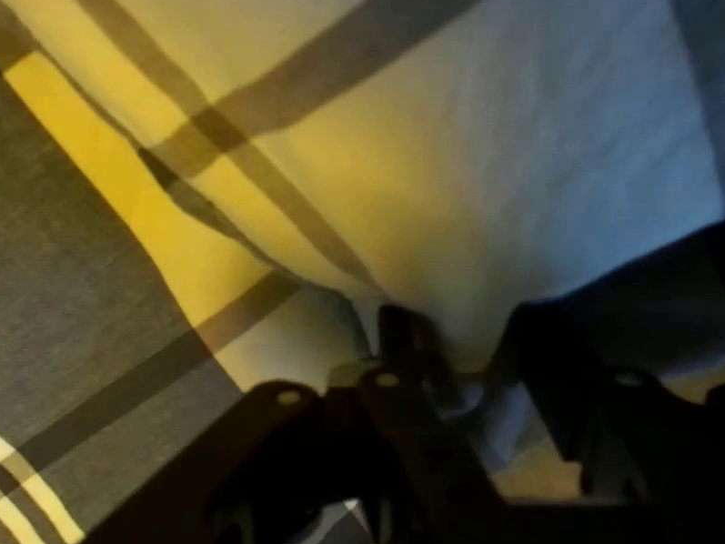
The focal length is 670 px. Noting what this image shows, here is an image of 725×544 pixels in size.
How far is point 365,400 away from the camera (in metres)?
0.120

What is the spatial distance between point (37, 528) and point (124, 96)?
0.435ft

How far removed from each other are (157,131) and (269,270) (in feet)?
0.192

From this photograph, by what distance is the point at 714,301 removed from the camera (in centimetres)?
14.8

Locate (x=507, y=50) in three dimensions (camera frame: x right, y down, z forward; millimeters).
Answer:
(21, -32, 97)

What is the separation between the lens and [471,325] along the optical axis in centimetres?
13.3

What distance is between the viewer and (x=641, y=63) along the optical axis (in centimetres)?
10.0

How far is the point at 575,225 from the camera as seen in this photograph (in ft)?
0.387

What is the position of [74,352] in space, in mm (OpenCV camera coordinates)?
(-74, 21, 169)

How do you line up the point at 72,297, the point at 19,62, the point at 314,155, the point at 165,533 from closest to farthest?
the point at 165,533, the point at 314,155, the point at 19,62, the point at 72,297

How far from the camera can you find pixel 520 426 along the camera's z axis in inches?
6.23

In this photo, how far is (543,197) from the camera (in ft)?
0.370

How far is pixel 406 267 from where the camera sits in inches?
4.80

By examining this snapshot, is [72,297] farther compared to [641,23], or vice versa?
[72,297]

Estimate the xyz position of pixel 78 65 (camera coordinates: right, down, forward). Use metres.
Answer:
(-0.050, -0.036, 0.116)

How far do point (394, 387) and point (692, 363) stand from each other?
0.075 meters

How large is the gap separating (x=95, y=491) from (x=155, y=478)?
0.102 meters

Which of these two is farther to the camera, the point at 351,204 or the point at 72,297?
the point at 72,297

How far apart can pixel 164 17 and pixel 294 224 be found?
40 mm

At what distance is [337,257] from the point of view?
123 millimetres

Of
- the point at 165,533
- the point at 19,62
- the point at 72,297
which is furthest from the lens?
the point at 72,297

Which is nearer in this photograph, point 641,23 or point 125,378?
point 641,23

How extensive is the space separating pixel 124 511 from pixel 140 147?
86mm
